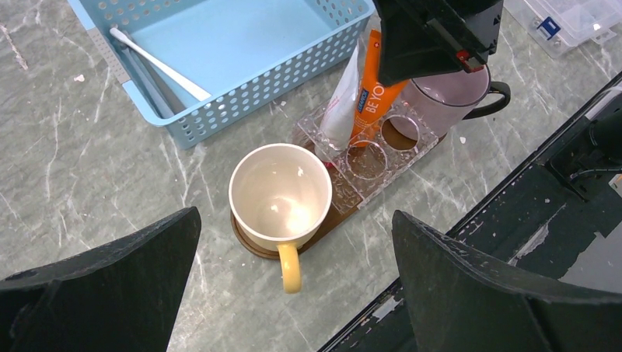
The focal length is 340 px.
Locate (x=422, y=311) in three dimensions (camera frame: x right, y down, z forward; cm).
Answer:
(3.7, 4.5, 10.9)

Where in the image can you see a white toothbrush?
(160,65)

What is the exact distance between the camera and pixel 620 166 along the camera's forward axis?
448 millimetres

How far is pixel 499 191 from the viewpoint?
1.409 ft

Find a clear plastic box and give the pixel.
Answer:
(571, 15)

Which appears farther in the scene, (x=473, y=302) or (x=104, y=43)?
(x=104, y=43)

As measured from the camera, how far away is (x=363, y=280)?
0.373 metres

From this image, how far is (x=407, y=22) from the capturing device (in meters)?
0.216

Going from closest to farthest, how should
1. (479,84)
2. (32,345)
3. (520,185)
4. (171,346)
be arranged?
(32,345) < (171,346) < (479,84) < (520,185)

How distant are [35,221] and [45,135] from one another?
10.4cm

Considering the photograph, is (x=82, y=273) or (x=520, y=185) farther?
(x=520, y=185)

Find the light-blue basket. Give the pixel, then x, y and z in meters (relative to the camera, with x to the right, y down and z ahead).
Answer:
[306,59], at (-0.005, -0.137, 0.394)

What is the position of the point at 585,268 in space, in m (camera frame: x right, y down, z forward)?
(0.331, 0.112, 0.402)

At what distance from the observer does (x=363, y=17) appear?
0.394m

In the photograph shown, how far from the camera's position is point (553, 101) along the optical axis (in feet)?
1.611

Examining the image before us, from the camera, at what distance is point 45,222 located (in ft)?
1.169

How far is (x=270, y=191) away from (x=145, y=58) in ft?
0.860

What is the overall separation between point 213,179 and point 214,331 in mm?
164

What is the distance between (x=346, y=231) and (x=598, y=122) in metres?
0.385

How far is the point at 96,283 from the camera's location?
77 mm
